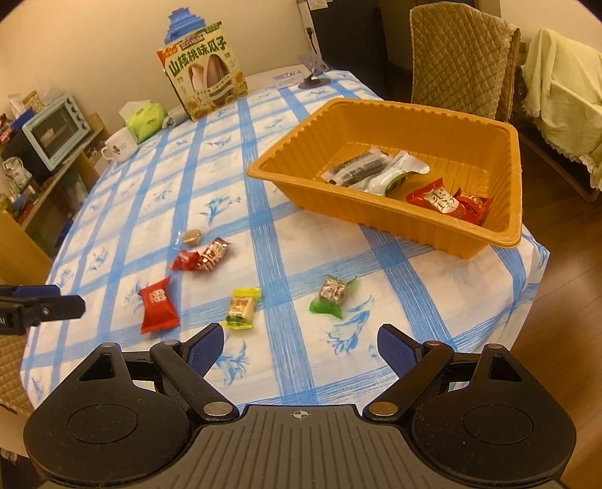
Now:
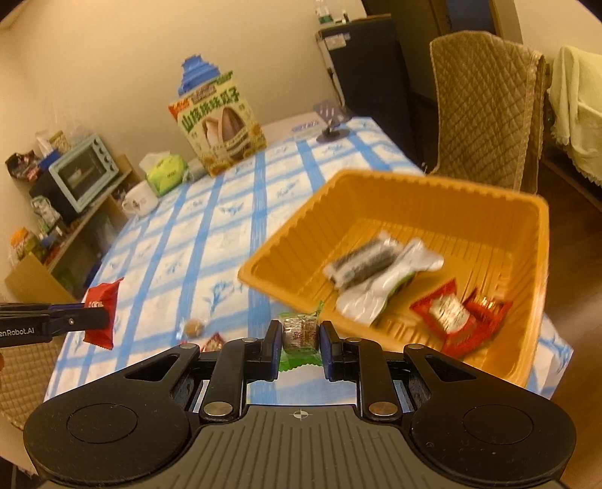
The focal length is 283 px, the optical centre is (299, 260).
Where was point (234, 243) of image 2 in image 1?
[226, 167]
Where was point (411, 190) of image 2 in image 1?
[397, 115]
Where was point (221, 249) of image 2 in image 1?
[212, 173]
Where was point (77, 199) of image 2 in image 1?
[50, 158]
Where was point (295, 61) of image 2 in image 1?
[274, 21]
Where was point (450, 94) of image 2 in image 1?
[426, 57]
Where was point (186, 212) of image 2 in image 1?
[170, 151]
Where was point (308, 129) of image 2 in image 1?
[290, 77]
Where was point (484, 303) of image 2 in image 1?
[469, 197]
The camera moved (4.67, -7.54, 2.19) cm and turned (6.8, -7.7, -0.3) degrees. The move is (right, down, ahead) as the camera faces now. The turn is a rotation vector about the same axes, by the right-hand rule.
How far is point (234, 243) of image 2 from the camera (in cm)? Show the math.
Match in image 1: (226, 167)
Lens distortion: too large to triangulate
Depth ≈ 46.0 cm
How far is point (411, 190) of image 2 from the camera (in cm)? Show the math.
Match in image 1: (397, 115)
Lens distortion: too large to triangulate
Depth ≈ 31.3 cm
